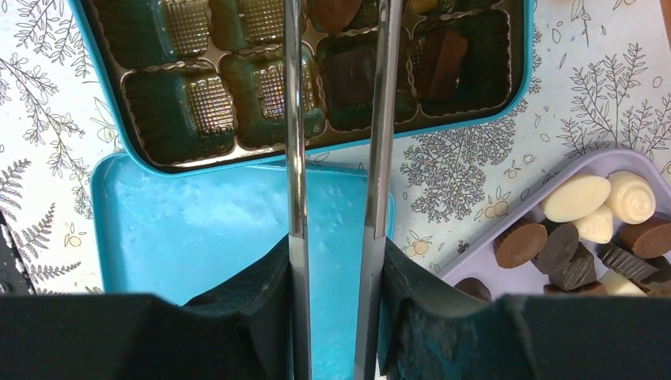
If the picture stays fixed, which way must the frame move to put the chocolate at pixel 521,241 in the centre, right or left?
A) left
B) right
Answer:
B) right
Suppose the picture is rotated 270 degrees counterclockwise. Is the lilac tray at pixel 521,280 then in the bottom or top half?
A) top
B) bottom
Answer:
B) bottom
